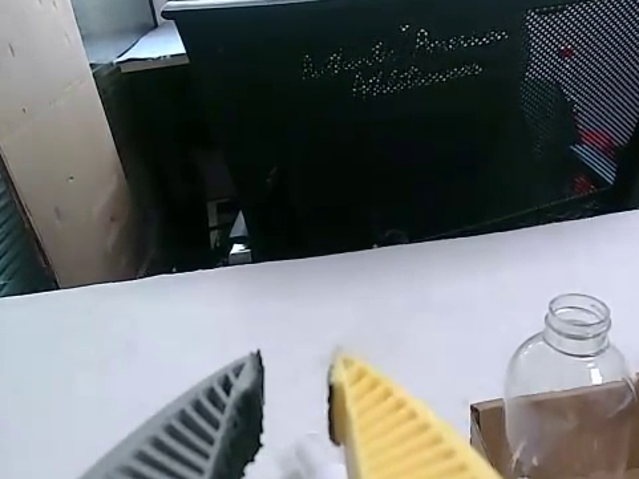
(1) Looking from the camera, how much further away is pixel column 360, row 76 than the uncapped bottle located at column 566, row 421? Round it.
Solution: Pixel column 360, row 76 is 34 cm farther back.
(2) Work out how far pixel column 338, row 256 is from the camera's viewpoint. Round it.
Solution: 47 cm, roughly.
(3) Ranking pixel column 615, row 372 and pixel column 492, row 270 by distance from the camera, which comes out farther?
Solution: It would be pixel column 492, row 270.
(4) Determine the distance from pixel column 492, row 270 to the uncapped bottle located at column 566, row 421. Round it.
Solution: 24 cm or so.
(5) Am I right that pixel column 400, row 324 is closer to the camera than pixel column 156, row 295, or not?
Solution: yes
